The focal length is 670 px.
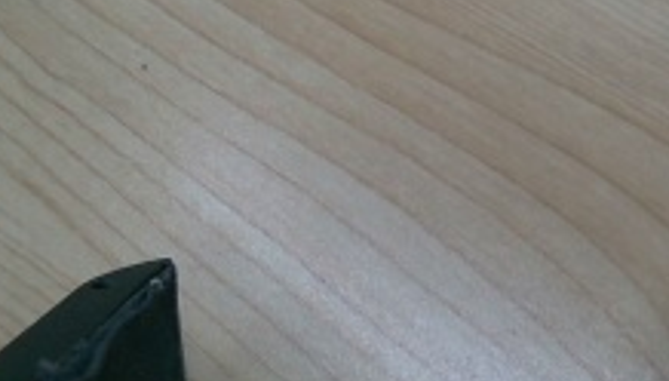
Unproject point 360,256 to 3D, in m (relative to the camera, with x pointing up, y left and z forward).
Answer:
(-0.011, -0.005, 0.113)

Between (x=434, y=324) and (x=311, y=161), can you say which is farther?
(x=311, y=161)

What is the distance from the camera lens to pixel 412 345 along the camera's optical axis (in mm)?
104

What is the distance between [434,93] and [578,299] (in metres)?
0.05

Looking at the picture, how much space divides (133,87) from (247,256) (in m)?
0.05

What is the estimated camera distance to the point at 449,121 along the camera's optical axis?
12.7 centimetres

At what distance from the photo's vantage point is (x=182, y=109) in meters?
0.14

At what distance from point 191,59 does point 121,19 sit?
0.067 feet

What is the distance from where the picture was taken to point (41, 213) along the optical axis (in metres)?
0.13

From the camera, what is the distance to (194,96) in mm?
137

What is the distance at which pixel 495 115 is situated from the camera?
0.415 feet

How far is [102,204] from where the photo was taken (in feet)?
0.41

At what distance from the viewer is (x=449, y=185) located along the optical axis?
0.12 meters

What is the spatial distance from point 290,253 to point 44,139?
5.5 centimetres

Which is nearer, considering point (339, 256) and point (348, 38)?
point (339, 256)

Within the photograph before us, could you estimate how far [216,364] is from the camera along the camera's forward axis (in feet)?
0.35

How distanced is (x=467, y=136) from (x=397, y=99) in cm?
1.6

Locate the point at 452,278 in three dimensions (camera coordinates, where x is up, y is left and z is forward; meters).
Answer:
(-0.015, -0.020, 0.109)

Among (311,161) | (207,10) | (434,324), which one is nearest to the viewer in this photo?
(434,324)

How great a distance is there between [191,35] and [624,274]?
9.9 centimetres

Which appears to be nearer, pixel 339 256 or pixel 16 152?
pixel 339 256

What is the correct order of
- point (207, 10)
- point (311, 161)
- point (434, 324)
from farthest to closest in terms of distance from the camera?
1. point (207, 10)
2. point (311, 161)
3. point (434, 324)

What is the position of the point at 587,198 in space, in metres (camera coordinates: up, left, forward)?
(-0.001, -0.045, 0.114)
